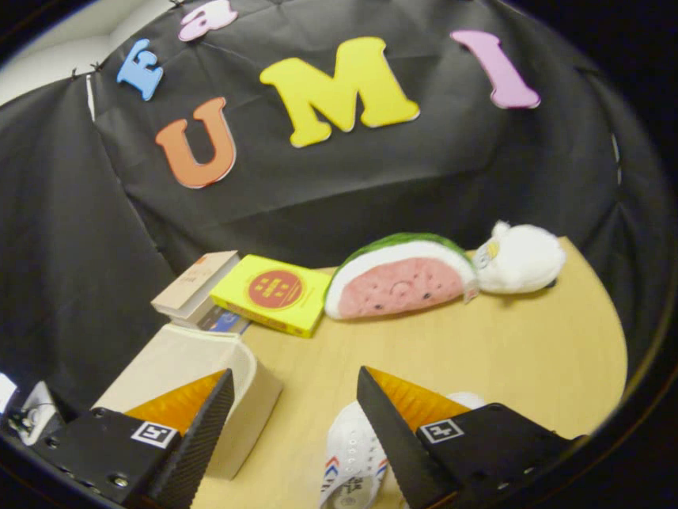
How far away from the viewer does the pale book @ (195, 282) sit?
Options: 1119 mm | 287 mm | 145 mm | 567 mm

567 mm

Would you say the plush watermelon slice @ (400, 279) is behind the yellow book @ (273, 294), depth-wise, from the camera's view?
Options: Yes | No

No

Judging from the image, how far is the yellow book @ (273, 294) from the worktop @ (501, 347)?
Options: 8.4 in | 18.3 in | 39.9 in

18.3 in

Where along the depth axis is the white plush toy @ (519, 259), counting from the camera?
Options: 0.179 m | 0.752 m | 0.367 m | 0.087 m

0.367 m

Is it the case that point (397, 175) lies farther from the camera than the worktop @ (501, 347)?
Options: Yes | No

Yes

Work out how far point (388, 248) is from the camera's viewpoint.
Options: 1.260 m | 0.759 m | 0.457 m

0.457 m

